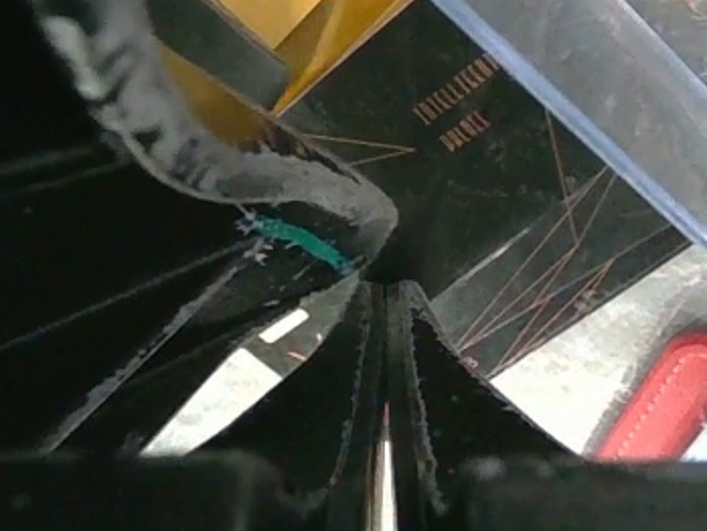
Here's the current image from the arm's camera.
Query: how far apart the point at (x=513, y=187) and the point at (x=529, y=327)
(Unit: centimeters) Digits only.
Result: 3.1
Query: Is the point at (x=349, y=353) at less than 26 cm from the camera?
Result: yes
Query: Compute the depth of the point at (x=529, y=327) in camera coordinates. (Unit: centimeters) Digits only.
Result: 16.0
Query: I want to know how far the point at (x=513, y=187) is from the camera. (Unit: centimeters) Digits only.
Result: 14.2
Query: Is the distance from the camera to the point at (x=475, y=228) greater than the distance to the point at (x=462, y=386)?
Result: yes
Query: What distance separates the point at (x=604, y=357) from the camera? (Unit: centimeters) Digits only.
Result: 17.7
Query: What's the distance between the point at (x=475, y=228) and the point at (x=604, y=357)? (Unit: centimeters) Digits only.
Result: 5.0
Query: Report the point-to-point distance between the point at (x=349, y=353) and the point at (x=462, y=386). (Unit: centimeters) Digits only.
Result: 1.7
